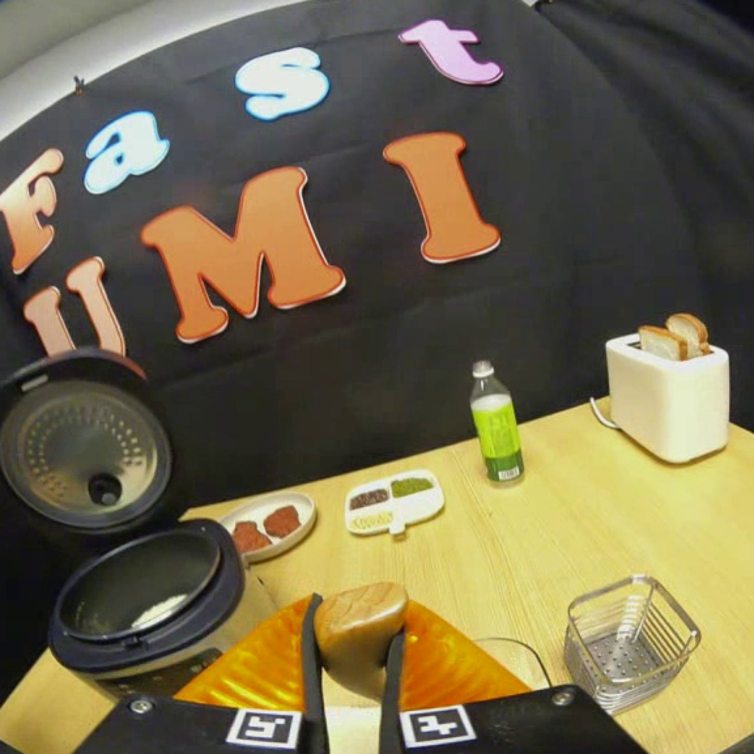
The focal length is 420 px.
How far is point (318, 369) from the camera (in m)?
0.853
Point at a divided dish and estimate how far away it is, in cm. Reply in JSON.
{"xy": [395, 502], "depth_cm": 67.8}
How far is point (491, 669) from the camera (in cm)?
8.5
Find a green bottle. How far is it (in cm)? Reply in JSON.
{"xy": [495, 425], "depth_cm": 59.2}
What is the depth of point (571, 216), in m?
0.694
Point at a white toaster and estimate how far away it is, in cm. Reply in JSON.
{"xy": [669, 391], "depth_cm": 43.7}
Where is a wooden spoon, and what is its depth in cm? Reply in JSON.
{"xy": [358, 622], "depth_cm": 10.4}
